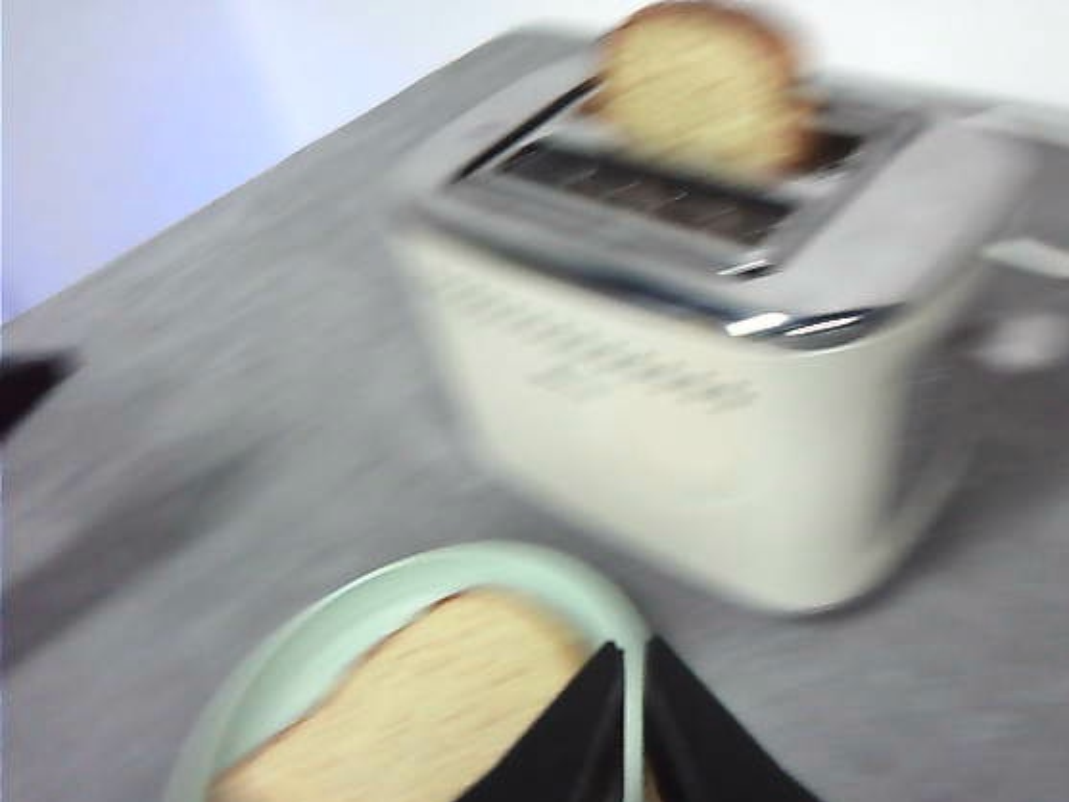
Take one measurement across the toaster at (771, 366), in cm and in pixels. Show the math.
Actual size ≈ 19.1 cm
Edge pixels: (740, 602), (797, 176)
Size in the image = √((797 - 740)² + (602 - 176)²) = 430 px
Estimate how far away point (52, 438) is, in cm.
59.5
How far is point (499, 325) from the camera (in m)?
0.366
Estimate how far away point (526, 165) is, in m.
0.367
